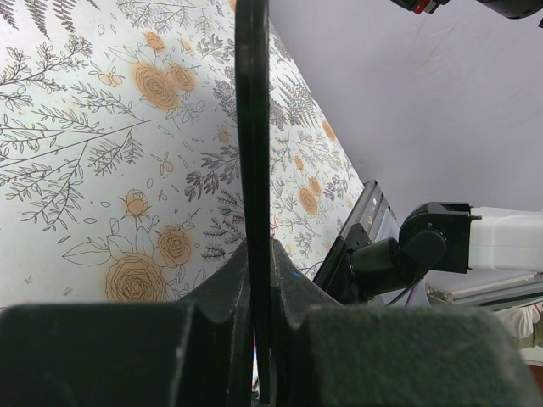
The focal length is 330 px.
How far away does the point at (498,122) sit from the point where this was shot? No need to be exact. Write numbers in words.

five hundred forty-three millimetres

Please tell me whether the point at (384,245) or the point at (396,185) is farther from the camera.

the point at (396,185)

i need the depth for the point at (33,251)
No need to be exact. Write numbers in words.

one hundred sixty-four millimetres

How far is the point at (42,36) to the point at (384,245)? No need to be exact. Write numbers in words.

three hundred seventy-five millimetres

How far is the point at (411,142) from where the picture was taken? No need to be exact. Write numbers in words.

six hundred twelve millimetres

